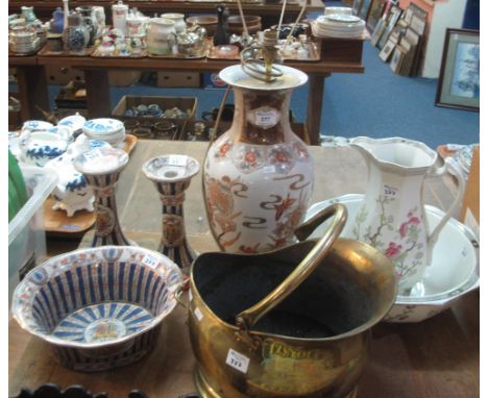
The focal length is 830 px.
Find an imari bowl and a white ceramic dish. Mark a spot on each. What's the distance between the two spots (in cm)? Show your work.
Imari bowl: at (97, 304), depth ≈ 154.1 cm
White ceramic dish: at (438, 274), depth ≈ 161.1 cm
Offset across the image ≈ 65.3 cm
Depth offset = 161.1 - 154.1 = 7.0 cm
Distance = √(offset across the image² + depth offset²) = √(65.3² + 7.0²) = 65.7 cm
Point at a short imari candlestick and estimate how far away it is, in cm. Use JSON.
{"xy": [173, 203], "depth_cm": 155.6}
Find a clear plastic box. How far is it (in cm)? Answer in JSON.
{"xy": [29, 225], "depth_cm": 166.6}
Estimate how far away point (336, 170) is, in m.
2.194
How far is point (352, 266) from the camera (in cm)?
139.5
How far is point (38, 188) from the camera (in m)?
1.688
